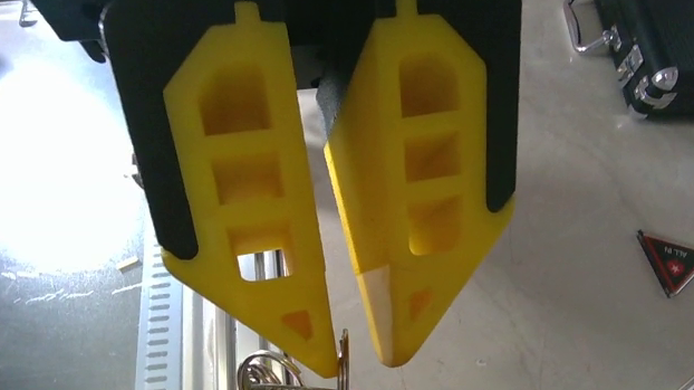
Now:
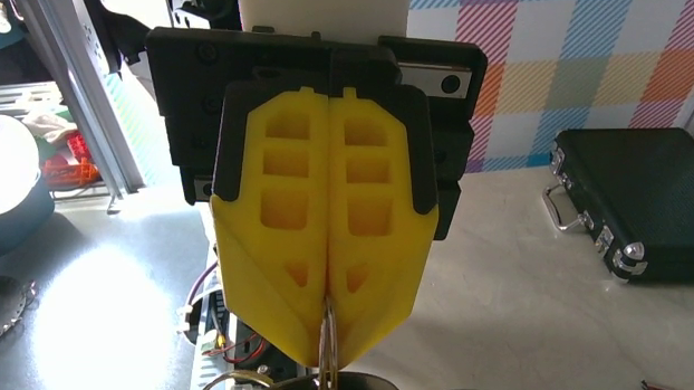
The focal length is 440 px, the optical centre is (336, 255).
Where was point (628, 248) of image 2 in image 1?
[658, 75]
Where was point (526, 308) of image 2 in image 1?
[524, 148]
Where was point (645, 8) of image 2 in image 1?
out of view
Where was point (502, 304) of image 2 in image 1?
hidden
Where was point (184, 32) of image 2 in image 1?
moved
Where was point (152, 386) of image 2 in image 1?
[101, 237]
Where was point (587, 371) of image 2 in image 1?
[581, 219]
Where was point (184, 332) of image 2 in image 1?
[132, 176]
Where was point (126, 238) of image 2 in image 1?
[50, 59]
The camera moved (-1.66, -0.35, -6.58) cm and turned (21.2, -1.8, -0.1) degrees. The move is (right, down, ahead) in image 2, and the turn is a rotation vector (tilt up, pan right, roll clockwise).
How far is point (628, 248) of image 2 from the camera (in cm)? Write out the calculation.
Same point in image 1: (658, 75)
Lens distortion: small
Corrected for the turn = (658, 75) rotated by (-21.2, 1.8, 0.1) degrees = (654, 246)
Parallax in x = 654 − 628 = 26 px
Pixels from centre = 654 − 336 = 318 px
Depth = (focal length × move right − pixels from centre × move ahead) / parallax = (440 × (-1.66) − 318 × (-6.58)) / 26 = (-730.4 − (-2092.44)) / 26 = 1362.04 / 26 = 52.4 cm
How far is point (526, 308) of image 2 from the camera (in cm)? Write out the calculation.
Same point in image 1: (524, 148)
Lens distortion: small
Corrected for the turn = (524, 148) rotated by (-21.2, 1.8, 0.1) degrees = (537, 313)
Parallax in x = 537 − 526 = 11 px
Pixels from centre = 537 − 336 = 201 px
Depth = (focal length × move right − pixels from centre × move ahead) / parallax = (440 × (-1.66) − 201 × (-6.58)) / 11 = (-730.4 − (-1322.58)) / 11 = 592.18 / 11 = 53.8 cm
